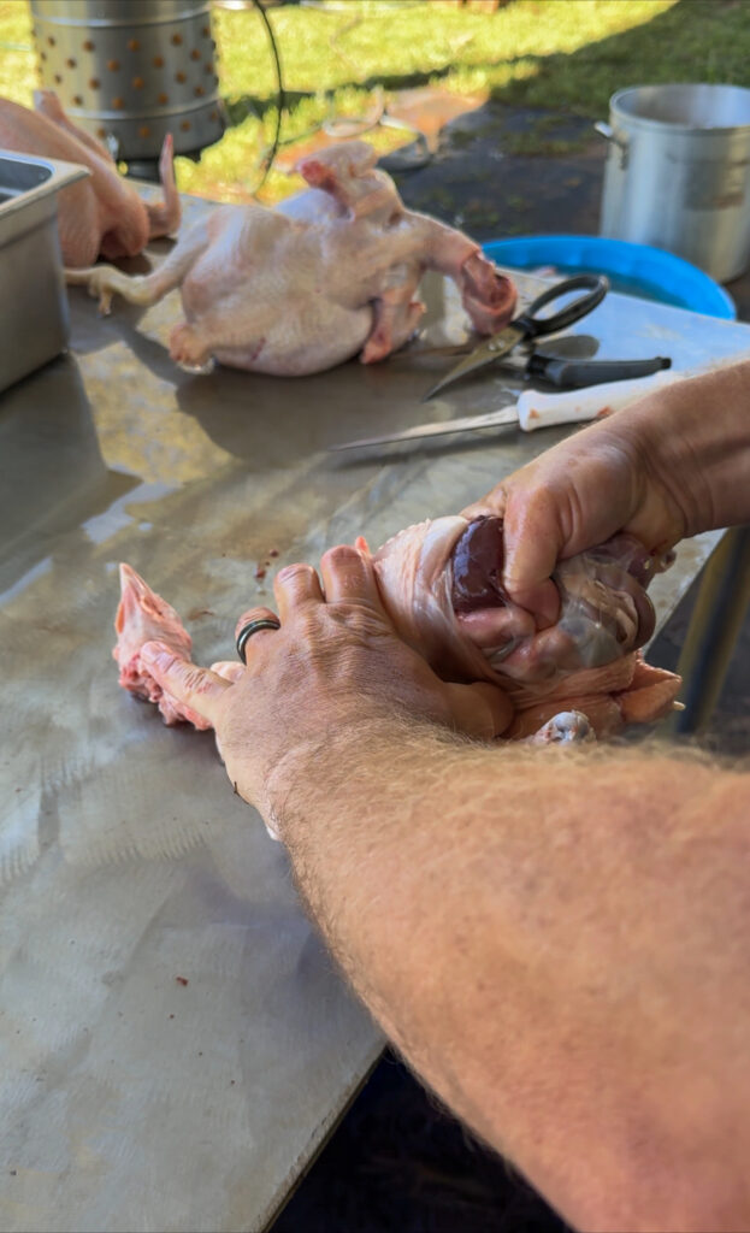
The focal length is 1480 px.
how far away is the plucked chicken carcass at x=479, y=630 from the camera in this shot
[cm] approx. 89.5 cm
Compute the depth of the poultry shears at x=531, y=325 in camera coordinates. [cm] approx. 122.8 cm
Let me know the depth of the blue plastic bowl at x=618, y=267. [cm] approx. 153.3 cm
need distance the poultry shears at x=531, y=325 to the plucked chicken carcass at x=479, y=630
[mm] approx. 422 mm
